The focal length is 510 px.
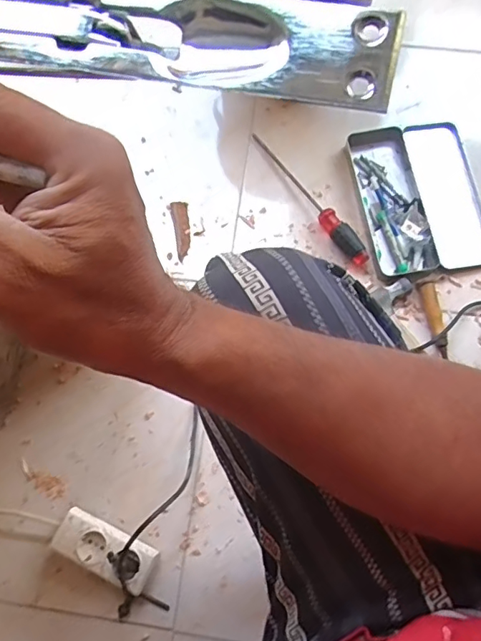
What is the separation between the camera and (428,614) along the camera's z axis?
321mm

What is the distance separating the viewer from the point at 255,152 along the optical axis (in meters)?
0.890

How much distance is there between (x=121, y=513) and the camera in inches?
28.95

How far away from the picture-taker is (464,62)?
0.993 m

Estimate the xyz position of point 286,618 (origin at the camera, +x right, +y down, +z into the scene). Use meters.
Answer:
(0.034, 0.221, 0.377)

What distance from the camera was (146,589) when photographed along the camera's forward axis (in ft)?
2.286

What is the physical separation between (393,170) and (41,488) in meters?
0.755

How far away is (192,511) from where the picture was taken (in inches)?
28.57

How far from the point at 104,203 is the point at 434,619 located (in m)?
0.308

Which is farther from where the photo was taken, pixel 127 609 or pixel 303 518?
pixel 127 609

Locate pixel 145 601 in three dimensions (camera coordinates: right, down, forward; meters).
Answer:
(-0.129, 0.383, 0.695)

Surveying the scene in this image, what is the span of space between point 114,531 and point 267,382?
1.843 feet

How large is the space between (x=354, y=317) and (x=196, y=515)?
1.608ft

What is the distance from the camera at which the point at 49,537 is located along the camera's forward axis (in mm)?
719

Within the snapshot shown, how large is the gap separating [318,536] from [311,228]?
0.592m

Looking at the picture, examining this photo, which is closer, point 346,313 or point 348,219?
point 346,313

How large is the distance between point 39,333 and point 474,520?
24.8 cm

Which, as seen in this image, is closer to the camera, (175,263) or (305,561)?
(305,561)

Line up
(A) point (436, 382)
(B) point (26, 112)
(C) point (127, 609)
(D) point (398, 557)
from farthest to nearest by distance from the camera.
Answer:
(C) point (127, 609) > (D) point (398, 557) > (A) point (436, 382) > (B) point (26, 112)

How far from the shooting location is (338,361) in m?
0.249

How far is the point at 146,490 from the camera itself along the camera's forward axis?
741mm

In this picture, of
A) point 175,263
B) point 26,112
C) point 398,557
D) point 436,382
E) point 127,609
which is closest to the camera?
point 26,112

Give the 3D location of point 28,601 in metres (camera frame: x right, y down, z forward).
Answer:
(-0.293, 0.388, 0.702)
